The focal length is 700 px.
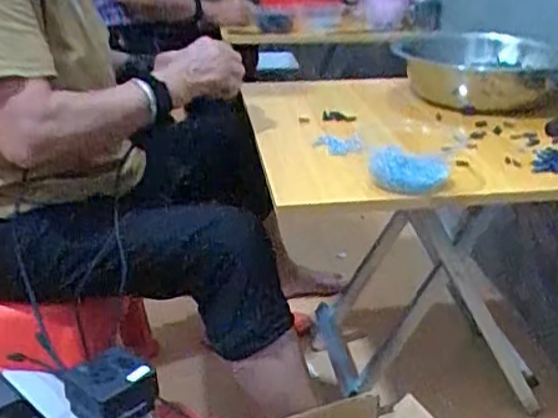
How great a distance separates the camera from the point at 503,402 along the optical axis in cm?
123.7

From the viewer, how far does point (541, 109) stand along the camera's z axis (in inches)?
47.53

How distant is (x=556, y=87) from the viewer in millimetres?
1202

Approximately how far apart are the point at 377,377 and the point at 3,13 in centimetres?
82.6

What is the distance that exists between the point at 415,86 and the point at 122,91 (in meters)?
0.617

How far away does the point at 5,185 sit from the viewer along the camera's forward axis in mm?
957

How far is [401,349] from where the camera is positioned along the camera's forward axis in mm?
1256

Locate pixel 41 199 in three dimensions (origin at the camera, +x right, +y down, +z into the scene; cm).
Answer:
(-33.1, -1.4, 99.7)

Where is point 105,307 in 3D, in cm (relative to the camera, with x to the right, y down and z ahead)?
(-31.2, 17.8, 128.2)

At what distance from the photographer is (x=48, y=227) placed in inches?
40.16

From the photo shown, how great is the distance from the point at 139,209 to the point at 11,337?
0.816ft

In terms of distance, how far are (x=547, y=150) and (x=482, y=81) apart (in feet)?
0.904

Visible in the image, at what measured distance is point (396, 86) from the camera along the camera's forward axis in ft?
4.972

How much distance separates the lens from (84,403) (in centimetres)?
78.8

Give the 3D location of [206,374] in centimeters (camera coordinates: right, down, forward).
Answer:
(-14.2, 32.7, 139.2)

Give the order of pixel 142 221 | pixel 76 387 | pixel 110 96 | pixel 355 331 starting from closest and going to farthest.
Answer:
1. pixel 76 387
2. pixel 110 96
3. pixel 142 221
4. pixel 355 331

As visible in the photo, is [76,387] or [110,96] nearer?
[76,387]

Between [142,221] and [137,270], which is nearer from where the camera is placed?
[142,221]

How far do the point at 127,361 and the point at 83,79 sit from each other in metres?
0.466

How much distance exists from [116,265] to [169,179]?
0.639ft

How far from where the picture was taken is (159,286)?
121.4 centimetres

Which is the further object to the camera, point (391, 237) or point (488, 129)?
point (391, 237)

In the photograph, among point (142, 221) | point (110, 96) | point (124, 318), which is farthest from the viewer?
point (124, 318)
